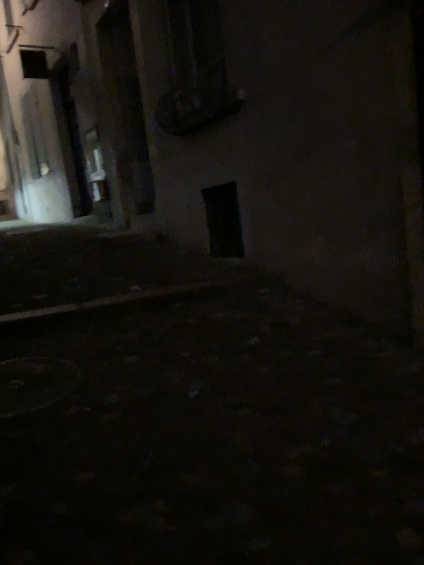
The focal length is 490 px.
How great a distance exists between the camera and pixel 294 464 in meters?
2.02

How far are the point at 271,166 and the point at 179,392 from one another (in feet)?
7.35

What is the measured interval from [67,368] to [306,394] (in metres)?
1.36

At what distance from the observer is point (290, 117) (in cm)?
374

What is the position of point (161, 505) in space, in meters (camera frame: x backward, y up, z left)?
(-1.79, -0.81, 0.19)

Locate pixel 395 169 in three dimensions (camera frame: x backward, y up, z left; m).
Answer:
(-2.90, 0.67, -1.09)

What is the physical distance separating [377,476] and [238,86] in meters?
3.47

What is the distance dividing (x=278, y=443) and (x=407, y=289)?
1.39 m

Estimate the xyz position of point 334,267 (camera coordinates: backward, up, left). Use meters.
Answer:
(-3.55, 0.11, -0.89)

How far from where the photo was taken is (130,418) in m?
2.35

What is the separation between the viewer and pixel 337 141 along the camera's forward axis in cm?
331

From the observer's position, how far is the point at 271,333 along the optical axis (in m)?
3.32

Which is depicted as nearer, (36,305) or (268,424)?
(268,424)

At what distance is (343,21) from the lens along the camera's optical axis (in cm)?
308

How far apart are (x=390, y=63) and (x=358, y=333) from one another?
1662mm

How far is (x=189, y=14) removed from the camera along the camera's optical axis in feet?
15.2

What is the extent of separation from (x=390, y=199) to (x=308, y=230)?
863mm

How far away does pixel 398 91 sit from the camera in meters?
2.80

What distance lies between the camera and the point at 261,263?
177 inches
